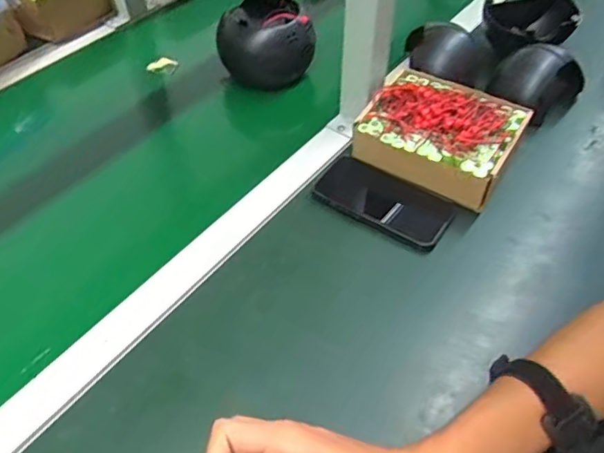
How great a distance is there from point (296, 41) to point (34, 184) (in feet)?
1.632

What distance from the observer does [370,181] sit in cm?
63.4

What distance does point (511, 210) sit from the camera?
58.8 cm

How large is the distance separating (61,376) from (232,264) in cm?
18.0

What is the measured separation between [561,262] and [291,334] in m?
0.293

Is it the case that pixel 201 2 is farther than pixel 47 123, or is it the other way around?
pixel 201 2

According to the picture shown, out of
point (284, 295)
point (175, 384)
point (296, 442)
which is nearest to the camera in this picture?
point (296, 442)

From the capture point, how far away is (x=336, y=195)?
65.9 cm

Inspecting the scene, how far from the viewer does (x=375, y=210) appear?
645 millimetres

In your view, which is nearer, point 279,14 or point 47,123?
point 279,14

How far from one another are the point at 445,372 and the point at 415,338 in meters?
0.040

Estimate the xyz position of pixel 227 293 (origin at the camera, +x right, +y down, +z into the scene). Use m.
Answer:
(-0.071, 0.064, 0.510)

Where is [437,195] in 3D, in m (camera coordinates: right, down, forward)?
(0.149, -0.035, 0.591)

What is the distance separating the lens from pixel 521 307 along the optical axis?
1.688 feet

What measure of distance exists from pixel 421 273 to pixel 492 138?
170 mm

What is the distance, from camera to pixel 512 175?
615 millimetres

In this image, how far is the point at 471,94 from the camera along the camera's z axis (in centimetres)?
60.7

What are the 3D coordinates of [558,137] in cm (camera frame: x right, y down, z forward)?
(31.9, -11.1, 66.8)

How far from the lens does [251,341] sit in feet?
1.599

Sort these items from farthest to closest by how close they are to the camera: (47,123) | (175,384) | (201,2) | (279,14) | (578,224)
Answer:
(201,2)
(47,123)
(279,14)
(578,224)
(175,384)

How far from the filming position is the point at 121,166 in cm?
92.3

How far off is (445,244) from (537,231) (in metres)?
0.105

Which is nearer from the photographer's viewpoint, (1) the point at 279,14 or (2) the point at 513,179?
(2) the point at 513,179
